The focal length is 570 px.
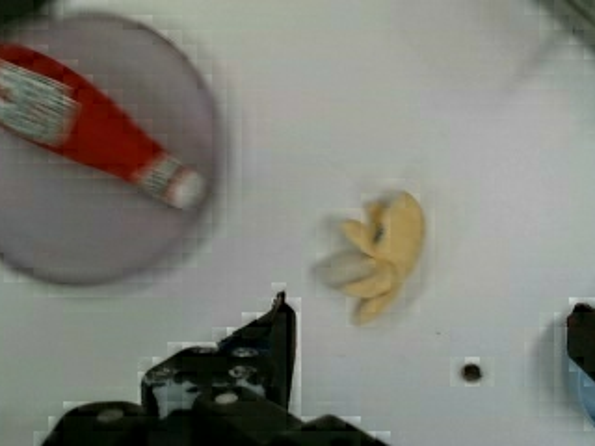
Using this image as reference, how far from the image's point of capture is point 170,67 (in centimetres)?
49.6

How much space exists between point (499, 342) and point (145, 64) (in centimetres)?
38.9

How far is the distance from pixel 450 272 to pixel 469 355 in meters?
0.074

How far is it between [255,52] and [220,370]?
0.427 meters

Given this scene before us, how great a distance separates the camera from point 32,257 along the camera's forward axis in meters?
0.497

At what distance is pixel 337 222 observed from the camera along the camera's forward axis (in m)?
0.497

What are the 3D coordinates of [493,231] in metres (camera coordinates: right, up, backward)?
(0.174, -0.007, -0.503)

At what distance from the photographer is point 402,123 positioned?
19.86 inches

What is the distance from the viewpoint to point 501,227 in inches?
19.83

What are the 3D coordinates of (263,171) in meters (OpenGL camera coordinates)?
(-0.030, 0.045, -0.500)

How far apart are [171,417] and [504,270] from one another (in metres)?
0.445

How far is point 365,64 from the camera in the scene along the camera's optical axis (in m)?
0.504

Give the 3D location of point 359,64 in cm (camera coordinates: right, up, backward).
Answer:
(5.5, 14.1, -50.4)

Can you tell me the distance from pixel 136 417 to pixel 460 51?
0.486m

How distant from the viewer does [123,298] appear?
502 millimetres

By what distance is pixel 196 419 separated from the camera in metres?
0.103

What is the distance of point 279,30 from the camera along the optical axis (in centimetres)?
50.8

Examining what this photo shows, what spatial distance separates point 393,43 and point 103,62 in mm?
250
